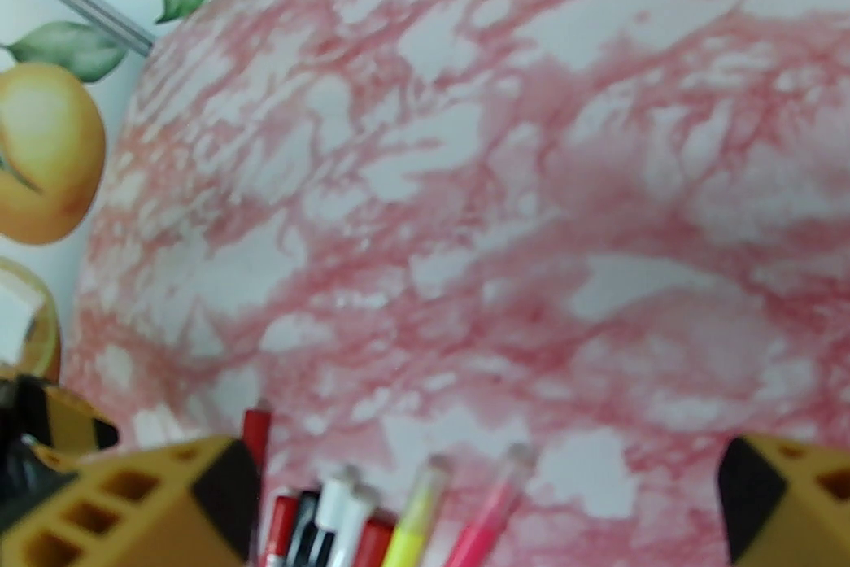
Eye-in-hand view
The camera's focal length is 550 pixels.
Q1. Seen in this image, does the gripper lie right or left of the yellow pen near x=413, y=530? Answer in JSON.
A1. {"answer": "right"}

Q2. To steer the gripper toward the yellow pen near x=413, y=530, which vertical direction in the image is correct? Answer in JSON.
A2. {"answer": "down"}

Q3. Is the pink pen near x=478, y=537 at a distance of at most 7 centimeters from the gripper's fingertips, in a straight line? Answer in JSON.
A3. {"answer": false}

